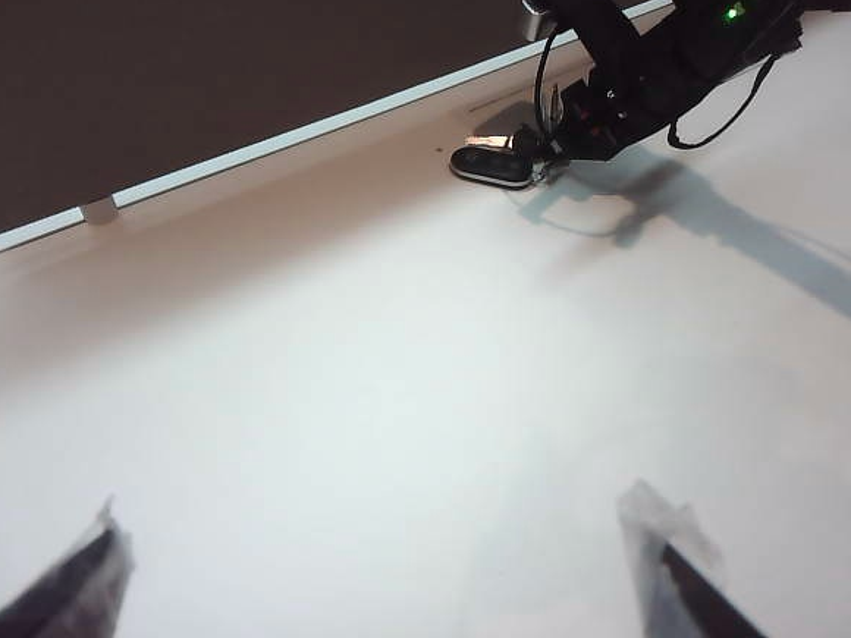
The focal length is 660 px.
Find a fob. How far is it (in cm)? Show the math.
Pixel: (484, 165)
Edges: (450, 159), (531, 173)
Apparent span = √((531 − 450)² + (173 − 159)²) = 82 px
Actual span ≈ 6.9 cm
Distance from the camera = focal length × actual span ÷ apparent span = 660 × 6.9 ÷ 82 = 55.5 cm
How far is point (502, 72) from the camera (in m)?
0.68
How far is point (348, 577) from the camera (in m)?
0.32
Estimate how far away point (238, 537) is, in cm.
33.5
